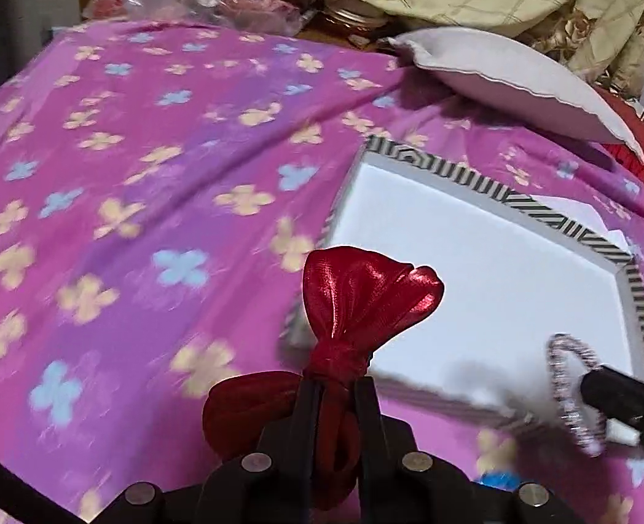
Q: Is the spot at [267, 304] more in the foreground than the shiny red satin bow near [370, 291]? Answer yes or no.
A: no
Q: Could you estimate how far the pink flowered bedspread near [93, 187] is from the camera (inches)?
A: 11.6 in
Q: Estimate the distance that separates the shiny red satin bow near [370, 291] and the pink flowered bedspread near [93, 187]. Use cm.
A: 28.4 cm
